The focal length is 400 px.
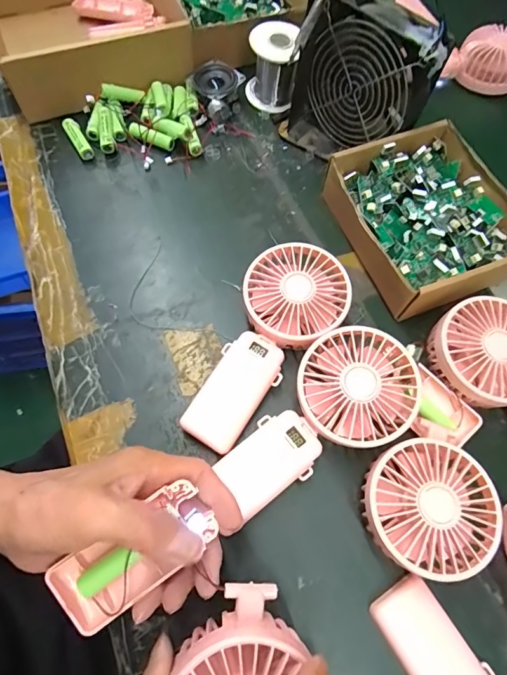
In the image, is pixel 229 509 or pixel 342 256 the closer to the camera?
pixel 229 509

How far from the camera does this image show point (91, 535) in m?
0.199

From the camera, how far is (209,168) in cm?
43.2

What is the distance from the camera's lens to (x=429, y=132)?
40.1 cm

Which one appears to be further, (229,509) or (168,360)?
(168,360)

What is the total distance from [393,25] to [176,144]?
23.1cm

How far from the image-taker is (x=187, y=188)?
0.416 metres

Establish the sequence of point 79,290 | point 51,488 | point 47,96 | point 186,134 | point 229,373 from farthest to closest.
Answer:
point 47,96
point 186,134
point 79,290
point 229,373
point 51,488

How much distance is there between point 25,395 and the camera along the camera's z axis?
995mm

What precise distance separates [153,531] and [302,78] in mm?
437

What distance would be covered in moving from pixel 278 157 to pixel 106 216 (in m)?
0.195

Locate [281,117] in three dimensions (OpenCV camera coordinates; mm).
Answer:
(32, -250, 457)

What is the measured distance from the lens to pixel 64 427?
1.056 ft

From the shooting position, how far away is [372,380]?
0.292 metres

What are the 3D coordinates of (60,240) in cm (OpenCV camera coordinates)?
(-18.6, -9.4, 38.8)

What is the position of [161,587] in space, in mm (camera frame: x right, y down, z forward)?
(-54, 148, 237)

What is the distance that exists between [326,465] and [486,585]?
0.458 feet

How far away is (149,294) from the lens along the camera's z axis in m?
0.371

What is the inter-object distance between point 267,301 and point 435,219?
173 mm

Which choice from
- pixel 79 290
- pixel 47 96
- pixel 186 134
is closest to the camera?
pixel 79 290

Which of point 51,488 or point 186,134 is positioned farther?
point 186,134

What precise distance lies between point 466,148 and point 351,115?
0.386 feet

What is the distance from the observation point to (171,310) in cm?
36.6
